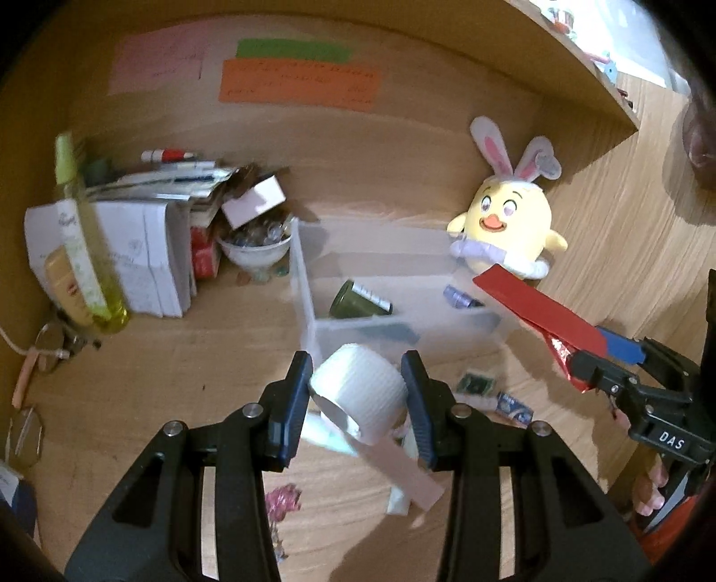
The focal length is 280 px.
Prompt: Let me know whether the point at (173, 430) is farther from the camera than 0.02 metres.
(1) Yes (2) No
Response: (1) Yes

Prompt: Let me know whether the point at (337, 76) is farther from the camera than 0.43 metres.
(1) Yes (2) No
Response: (2) No

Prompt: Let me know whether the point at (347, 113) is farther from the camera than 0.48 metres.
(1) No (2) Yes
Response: (1) No

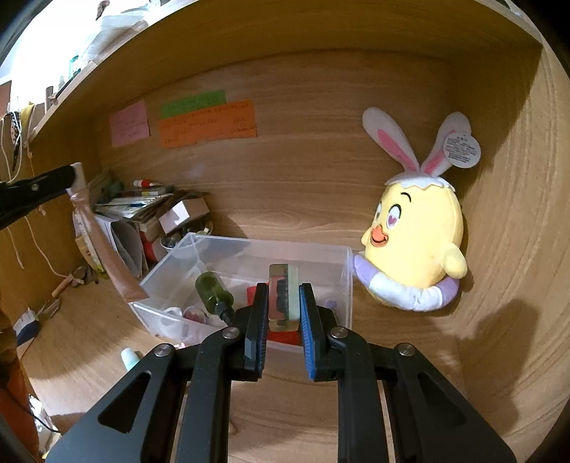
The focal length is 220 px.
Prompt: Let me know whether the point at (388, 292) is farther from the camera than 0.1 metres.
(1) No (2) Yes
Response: (2) Yes

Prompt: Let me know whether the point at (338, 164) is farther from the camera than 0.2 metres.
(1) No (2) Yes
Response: (2) Yes

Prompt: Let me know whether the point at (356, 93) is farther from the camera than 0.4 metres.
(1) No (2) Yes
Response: (1) No

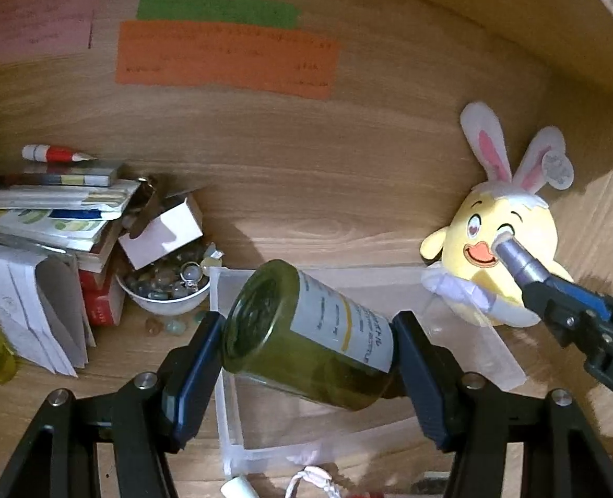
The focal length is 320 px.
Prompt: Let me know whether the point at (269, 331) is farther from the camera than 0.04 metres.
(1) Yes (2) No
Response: (1) Yes

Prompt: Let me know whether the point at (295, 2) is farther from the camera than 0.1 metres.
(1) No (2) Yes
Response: (2) Yes

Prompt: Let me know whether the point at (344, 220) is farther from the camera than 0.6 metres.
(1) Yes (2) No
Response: (2) No

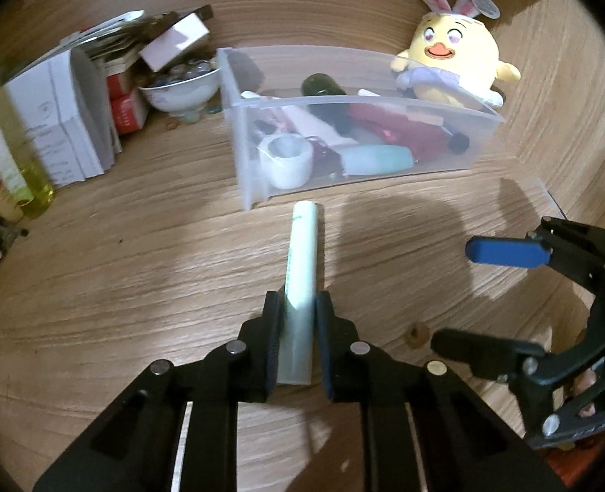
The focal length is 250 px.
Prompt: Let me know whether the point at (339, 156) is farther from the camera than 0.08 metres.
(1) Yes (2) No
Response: (1) Yes

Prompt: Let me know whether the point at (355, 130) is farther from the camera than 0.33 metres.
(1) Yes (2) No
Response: (2) No

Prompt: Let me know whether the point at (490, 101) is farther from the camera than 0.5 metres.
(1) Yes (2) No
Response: (2) No

